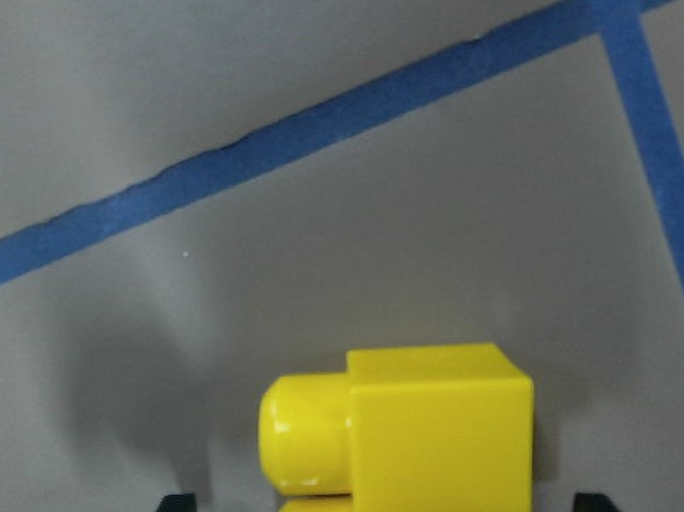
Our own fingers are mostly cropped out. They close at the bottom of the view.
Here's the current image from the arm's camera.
Am I, at my fingertips, closer than 20 millimetres to the yellow block at pixel (419, 434)?
[1] Yes
[2] No
2

